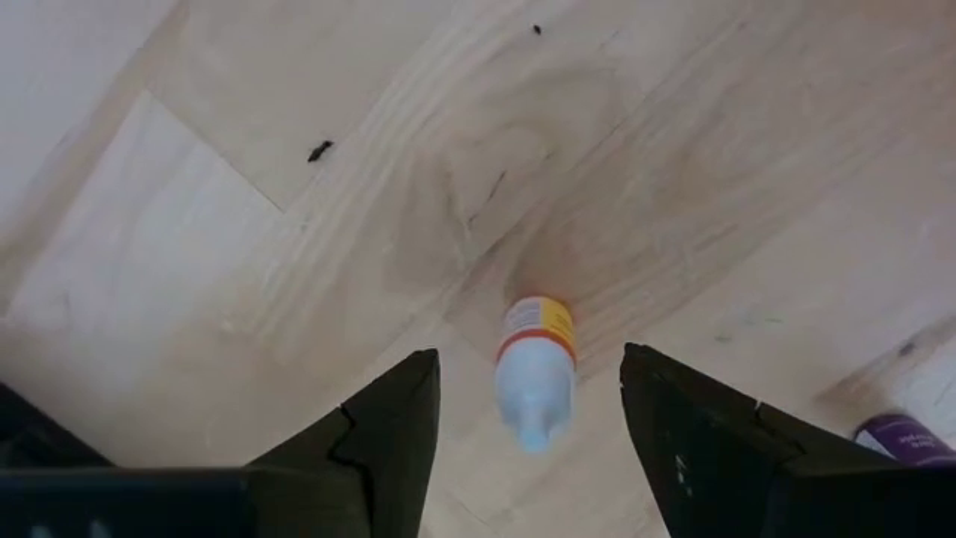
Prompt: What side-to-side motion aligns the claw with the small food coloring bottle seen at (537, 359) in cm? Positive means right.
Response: 0.2

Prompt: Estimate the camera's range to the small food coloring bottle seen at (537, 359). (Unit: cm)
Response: 10.9

